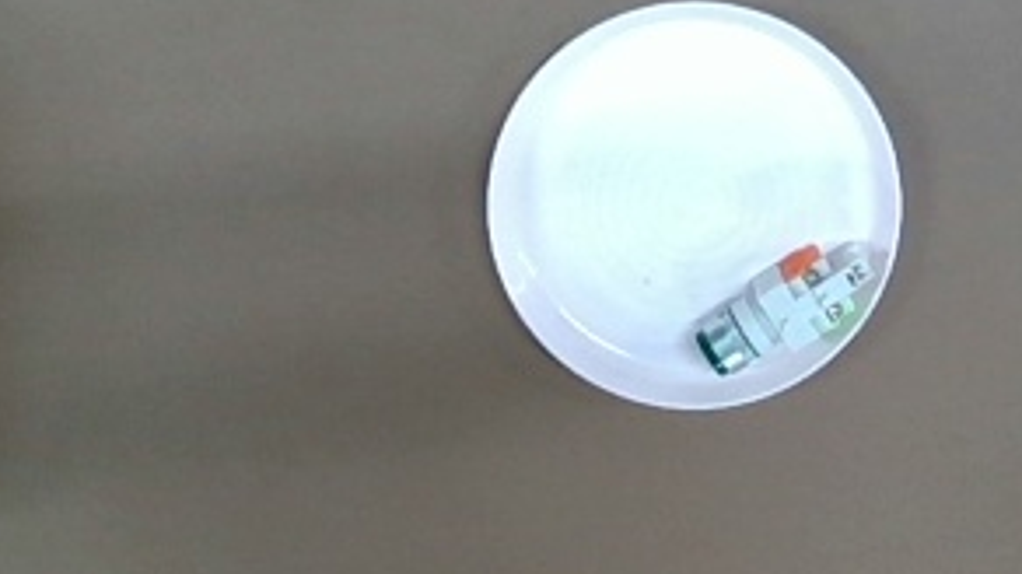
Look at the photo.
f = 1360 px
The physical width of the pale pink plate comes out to 186 mm.
